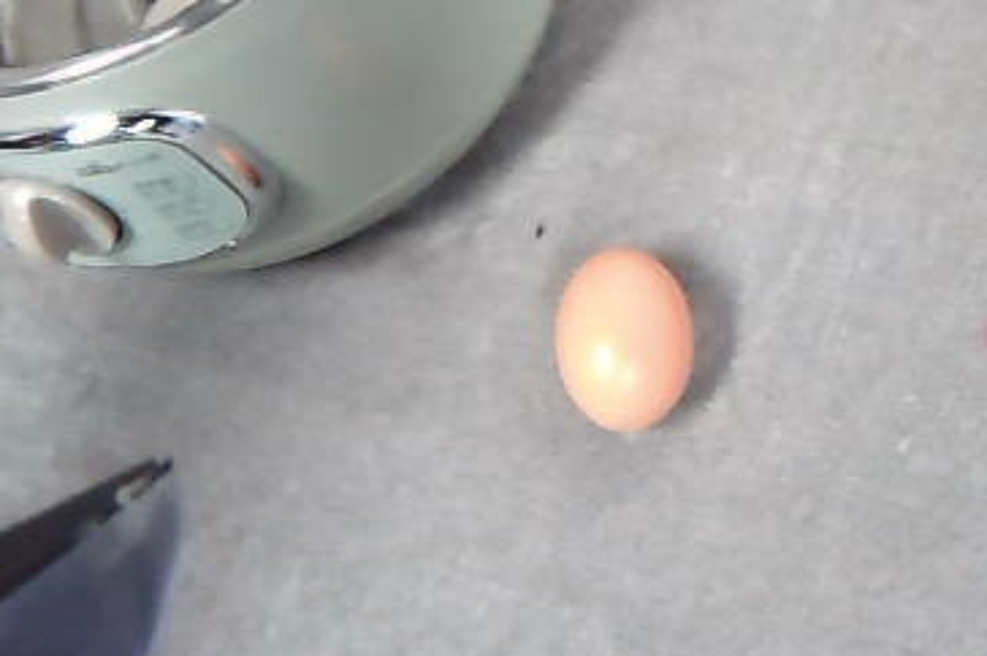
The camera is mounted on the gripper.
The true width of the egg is 1.7 inches.
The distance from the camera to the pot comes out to 13.8 inches.
